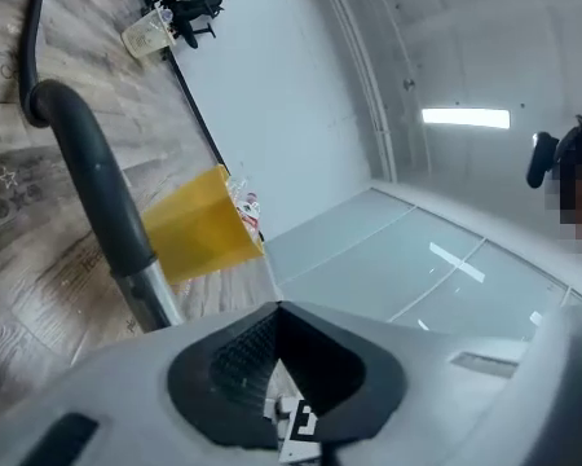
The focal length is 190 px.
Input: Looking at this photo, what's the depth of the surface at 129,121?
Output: 0.527 metres.
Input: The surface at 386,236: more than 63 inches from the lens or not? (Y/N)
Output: Y.
